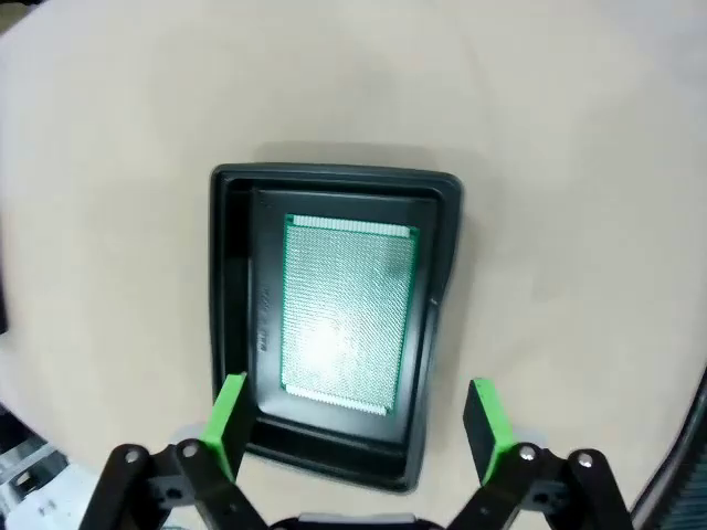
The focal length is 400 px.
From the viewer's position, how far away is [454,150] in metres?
0.200

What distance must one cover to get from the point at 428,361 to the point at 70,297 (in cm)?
34.6

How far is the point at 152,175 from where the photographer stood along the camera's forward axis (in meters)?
0.263

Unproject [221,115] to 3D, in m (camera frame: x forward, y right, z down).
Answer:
(0.237, -0.086, -0.106)

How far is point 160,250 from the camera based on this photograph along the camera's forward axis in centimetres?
27.3

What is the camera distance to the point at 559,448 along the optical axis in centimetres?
21.4

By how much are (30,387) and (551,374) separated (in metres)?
0.608

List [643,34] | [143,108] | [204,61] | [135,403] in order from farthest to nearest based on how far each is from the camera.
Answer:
[135,403], [143,108], [204,61], [643,34]

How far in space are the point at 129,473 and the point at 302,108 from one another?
0.677 ft

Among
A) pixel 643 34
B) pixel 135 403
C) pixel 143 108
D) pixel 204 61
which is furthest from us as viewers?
pixel 135 403

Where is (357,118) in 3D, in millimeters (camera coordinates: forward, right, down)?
(212, 3, -89)

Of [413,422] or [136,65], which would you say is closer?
[413,422]

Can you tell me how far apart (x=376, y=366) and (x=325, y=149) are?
0.133 meters

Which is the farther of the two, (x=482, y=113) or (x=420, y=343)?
(x=420, y=343)

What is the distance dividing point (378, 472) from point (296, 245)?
0.151 metres

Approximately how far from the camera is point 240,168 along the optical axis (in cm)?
20.6

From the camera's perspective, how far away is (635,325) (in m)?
0.187

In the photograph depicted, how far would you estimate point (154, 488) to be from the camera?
0.279 feet

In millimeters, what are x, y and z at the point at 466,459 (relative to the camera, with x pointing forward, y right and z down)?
(235, 76, 122)

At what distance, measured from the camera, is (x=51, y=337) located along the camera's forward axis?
353 millimetres

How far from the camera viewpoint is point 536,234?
0.196 meters

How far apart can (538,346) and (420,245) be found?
90mm

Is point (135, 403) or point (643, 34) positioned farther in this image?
point (135, 403)
